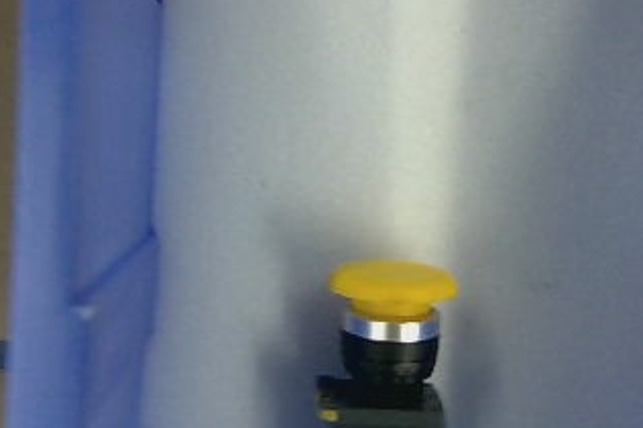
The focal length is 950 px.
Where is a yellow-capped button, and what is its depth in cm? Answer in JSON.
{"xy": [383, 288], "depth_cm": 28.3}
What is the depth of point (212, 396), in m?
0.306
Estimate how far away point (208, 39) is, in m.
0.304
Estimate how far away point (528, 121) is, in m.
0.309
